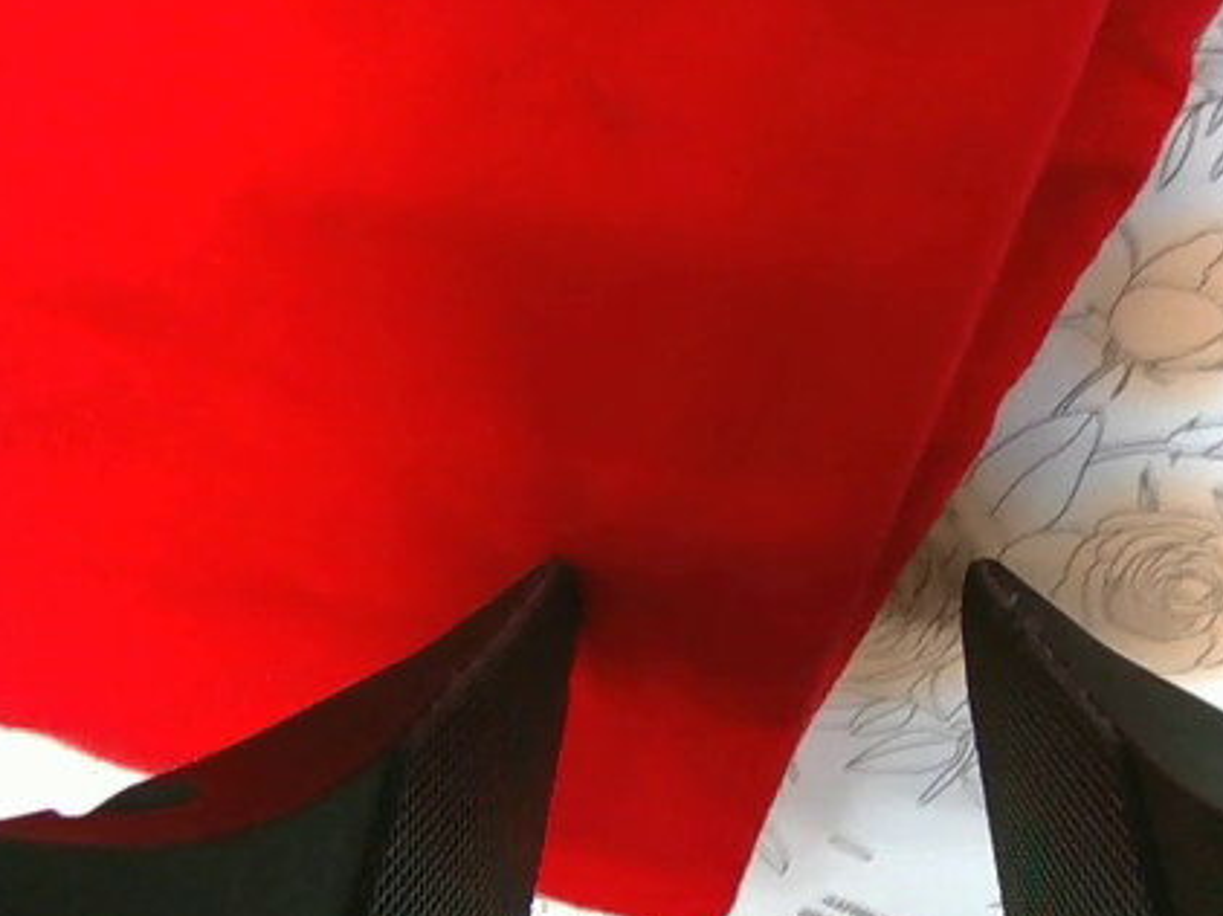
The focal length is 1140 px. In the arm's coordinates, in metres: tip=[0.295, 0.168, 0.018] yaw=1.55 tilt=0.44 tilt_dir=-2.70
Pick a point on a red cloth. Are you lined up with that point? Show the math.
Red cloth: pixel (424, 163)
Spot straight below the gripper: (767, 585)
Error right in the picture: about -0.038 m
Error up in the picture: about 0.054 m
Picture right, in the arm's axes = (cos(yaw), sin(yaw)) = (cos(1.55), sin(1.55)) = (0.021, 1.000)
Picture up, in the arm's axes = (-sin(yaw), cos(yaw)) = (-1.000, 0.021)
Move = error right * picture right + error up * picture up = -0.038 * (0.021, 1.000) + 0.054 * (-1.000, 0.021) = (-0.055, -0.037) m
New position = tip + move = (0.295, 0.168) + (-0.055, -0.037) = (0.240, 0.131) m
Length of the move = sqrt((-0.055)^2 + (-0.037)^2) = 0.066 m
Lined up (within 0.02 m)? 0.066 >= 0.02, so no
